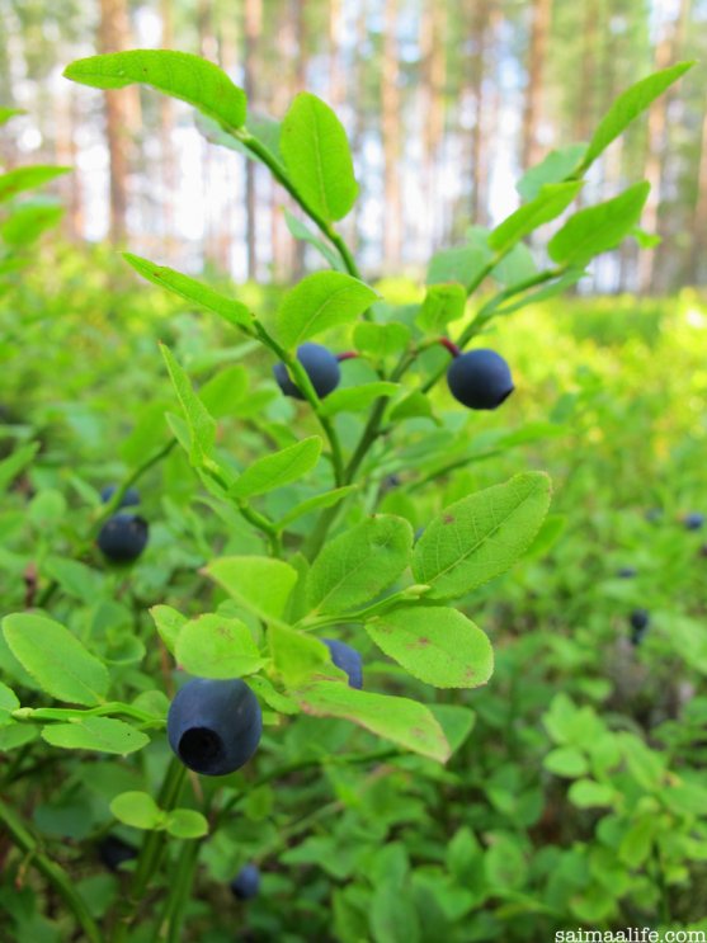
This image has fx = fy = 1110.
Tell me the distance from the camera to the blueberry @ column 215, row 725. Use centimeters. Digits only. 9.0
